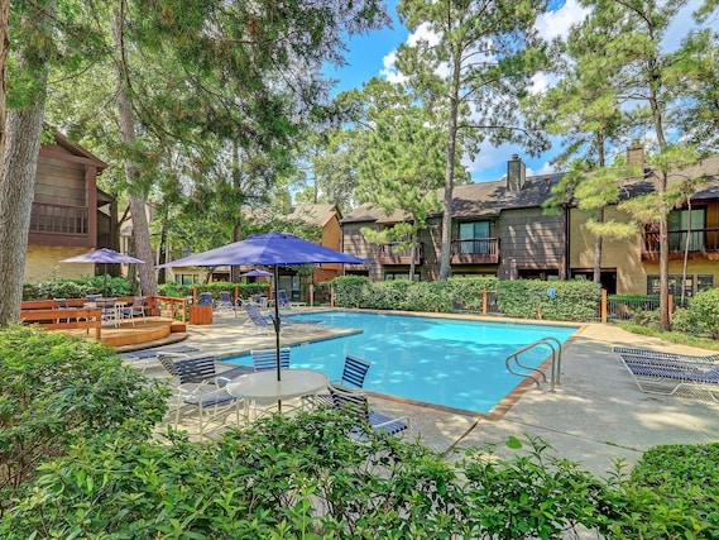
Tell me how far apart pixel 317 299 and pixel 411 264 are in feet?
20.5

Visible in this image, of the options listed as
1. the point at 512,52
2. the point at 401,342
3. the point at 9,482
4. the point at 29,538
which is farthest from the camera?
the point at 512,52

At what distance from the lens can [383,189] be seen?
62.5 ft

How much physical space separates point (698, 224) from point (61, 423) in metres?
23.1

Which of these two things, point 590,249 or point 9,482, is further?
point 590,249

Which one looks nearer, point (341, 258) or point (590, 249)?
point (341, 258)

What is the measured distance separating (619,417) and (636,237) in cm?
1680

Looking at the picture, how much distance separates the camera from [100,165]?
17.1 metres

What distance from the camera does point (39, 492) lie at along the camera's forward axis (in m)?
1.54

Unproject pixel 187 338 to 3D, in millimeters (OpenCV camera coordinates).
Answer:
(-5058, 2007, 11070)

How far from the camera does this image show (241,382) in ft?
15.4

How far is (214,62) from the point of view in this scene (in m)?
5.33

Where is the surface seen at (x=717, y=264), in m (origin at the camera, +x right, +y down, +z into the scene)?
(16.13, -0.23, 16.67)

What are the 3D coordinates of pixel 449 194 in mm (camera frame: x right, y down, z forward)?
(4607, -3893, 19117)

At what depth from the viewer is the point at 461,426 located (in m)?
4.81

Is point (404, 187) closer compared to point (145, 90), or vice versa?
point (145, 90)

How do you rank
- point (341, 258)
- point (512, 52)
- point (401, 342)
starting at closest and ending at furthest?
1. point (341, 258)
2. point (401, 342)
3. point (512, 52)

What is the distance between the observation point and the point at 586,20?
14.8 meters

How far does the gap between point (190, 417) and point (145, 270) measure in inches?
433

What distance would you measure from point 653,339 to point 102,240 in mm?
25285

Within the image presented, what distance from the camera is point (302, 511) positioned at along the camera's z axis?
1.40m

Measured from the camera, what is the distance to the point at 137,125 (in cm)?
717

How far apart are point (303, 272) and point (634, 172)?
19722 millimetres
